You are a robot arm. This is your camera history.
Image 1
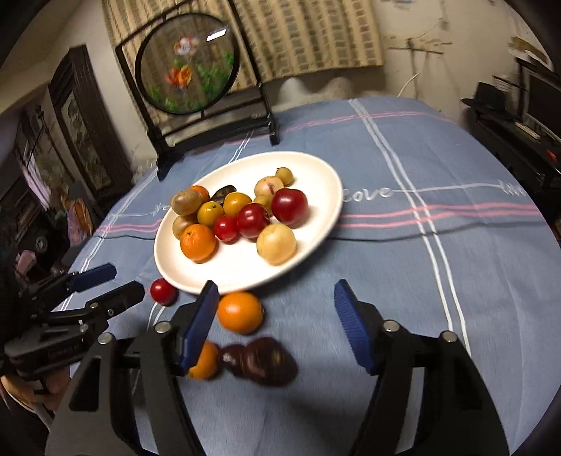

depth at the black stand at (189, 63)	38.2 cm
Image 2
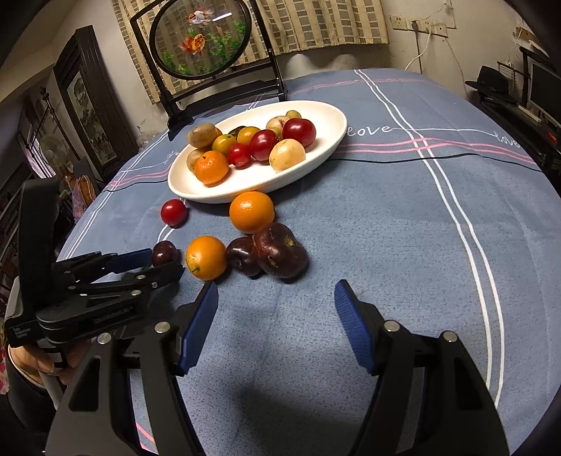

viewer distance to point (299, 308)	13.5 cm
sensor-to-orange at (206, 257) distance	15.2 cm
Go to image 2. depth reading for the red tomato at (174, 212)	22.6 cm
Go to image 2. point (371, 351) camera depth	6.4 cm
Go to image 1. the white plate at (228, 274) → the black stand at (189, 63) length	51.1 cm
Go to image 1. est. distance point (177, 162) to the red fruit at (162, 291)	47.2 cm
